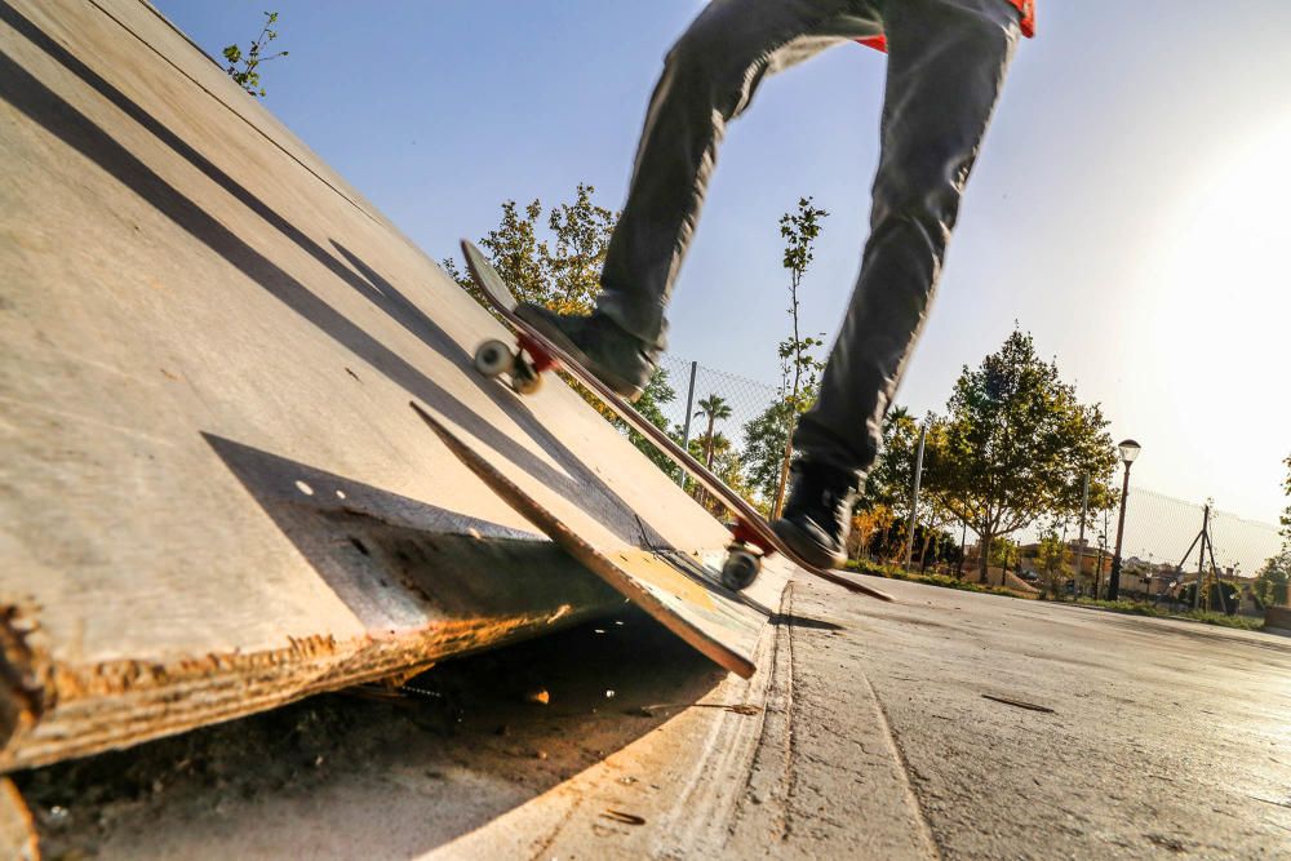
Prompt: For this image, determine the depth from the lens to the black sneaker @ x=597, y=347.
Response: 1.30 m

